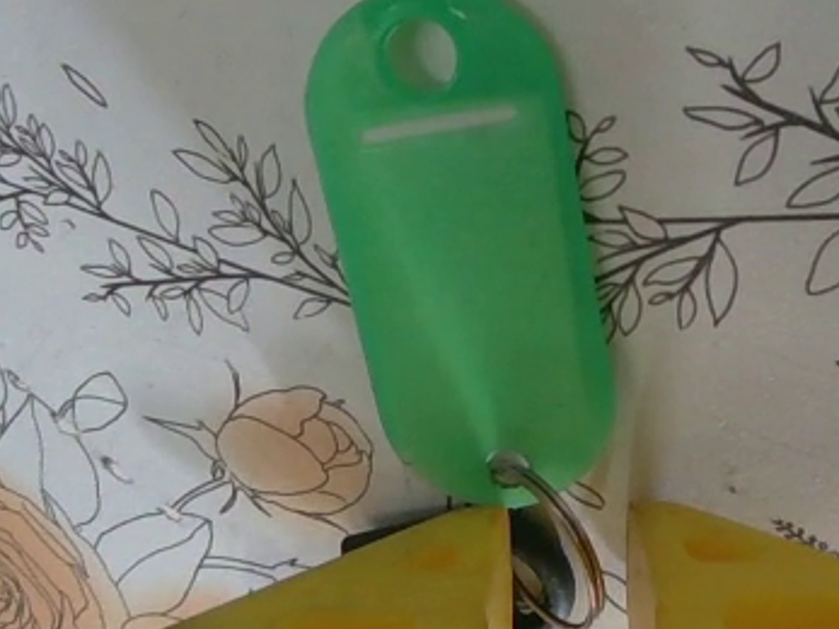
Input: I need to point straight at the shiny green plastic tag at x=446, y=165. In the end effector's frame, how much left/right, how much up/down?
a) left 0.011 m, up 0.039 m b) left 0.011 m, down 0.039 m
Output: a
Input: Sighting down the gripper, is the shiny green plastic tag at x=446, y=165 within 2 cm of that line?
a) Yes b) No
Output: b
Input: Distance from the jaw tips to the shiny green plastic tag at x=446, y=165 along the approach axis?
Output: 0.005 m
